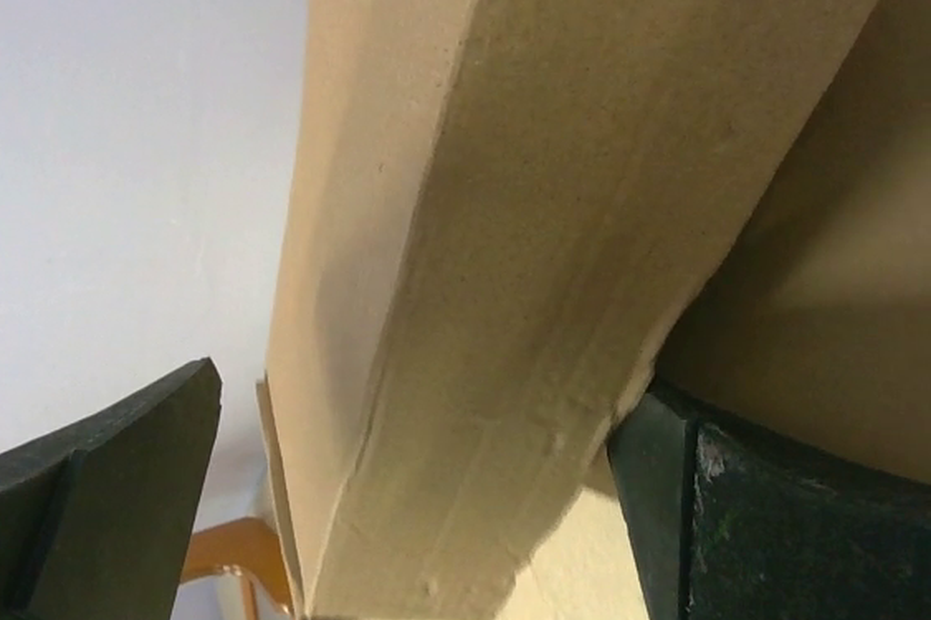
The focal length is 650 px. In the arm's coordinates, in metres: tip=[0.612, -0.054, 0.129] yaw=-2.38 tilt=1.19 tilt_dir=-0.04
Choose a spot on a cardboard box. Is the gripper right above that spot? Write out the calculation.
Cardboard box: at (534, 199)
Going straight down, the gripper lands at: (407, 375)
Error right in the image ≈ 0.049 m
Error up in the image ≈ 0.040 m
Image right, in the arm's axes = (cos(yaw), sin(yaw)) = (cos(-2.38), sin(-2.38)) = (-0.724, -0.690)
Image up, in the arm's axes = (-sin(yaw), cos(yaw)) = (0.690, -0.724)
Move = error right · image right + error up · image up = 0.049 · (-0.724, -0.690) + 0.040 · (0.690, -0.724) = (-0.008, -0.063) m
Target = tip + move = (0.612, -0.054) + (-0.008, -0.063) = (0.604, -0.117) m
Length of the move = √((-0.008)² + (-0.063)²) = 0.064 m
Lined up (within 0.02 m)? 0.064 ≥ 0.02, so no
